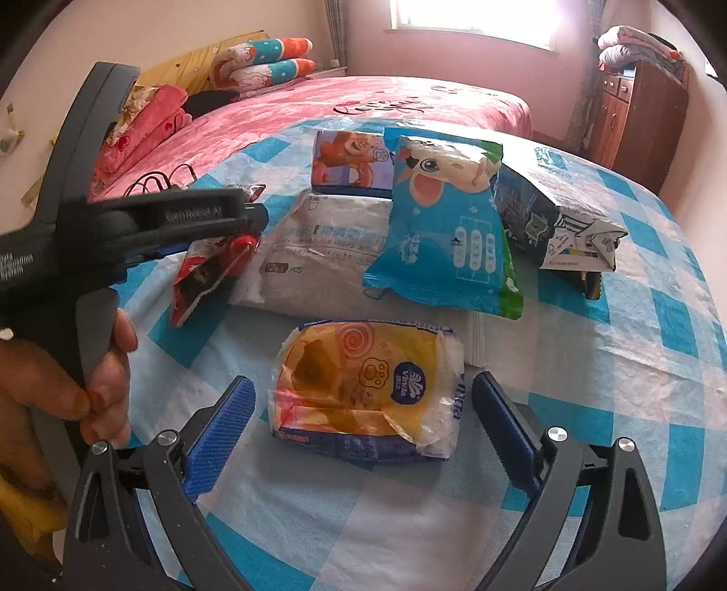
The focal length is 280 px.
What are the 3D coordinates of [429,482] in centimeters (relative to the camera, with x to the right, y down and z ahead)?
(2.6, 7.4, 9.4)

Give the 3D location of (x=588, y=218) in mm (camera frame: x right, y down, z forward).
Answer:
(109, -40, 100)

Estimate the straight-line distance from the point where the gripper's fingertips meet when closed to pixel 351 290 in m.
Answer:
0.043

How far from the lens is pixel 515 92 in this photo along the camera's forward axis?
1572 millimetres

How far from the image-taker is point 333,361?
11.6cm

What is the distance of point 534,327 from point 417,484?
10.0 centimetres

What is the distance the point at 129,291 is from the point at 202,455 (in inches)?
8.05

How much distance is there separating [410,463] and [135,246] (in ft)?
0.440

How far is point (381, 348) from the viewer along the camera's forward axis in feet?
0.373

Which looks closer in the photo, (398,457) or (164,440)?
(164,440)

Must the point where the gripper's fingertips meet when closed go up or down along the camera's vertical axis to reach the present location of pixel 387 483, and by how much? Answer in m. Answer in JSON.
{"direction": "down", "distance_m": 0.037}

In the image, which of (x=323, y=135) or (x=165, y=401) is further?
(x=323, y=135)

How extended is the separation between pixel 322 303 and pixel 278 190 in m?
0.164

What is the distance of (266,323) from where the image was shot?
0.150 m

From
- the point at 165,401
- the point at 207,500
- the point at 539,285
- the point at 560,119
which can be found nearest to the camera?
the point at 207,500

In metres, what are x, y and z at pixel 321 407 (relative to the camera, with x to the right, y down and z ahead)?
(-0.018, 0.043, 0.107)

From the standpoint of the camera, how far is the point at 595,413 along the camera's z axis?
0.097m

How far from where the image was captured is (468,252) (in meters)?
0.112

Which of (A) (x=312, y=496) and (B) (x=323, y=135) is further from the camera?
(B) (x=323, y=135)

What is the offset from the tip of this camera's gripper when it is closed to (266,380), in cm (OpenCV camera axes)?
(-5.1, 0.3, 0.0)

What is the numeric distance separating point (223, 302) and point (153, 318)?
65mm

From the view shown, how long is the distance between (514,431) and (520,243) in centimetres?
10.5

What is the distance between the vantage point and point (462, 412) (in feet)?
0.365

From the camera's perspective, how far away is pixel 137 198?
2.74 inches

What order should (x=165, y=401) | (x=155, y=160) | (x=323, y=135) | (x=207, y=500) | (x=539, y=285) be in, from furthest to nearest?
(x=155, y=160) → (x=323, y=135) → (x=539, y=285) → (x=165, y=401) → (x=207, y=500)

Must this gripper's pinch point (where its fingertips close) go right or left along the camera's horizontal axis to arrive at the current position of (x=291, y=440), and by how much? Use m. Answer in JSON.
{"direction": "left", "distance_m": 0.032}

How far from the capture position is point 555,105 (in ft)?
4.711
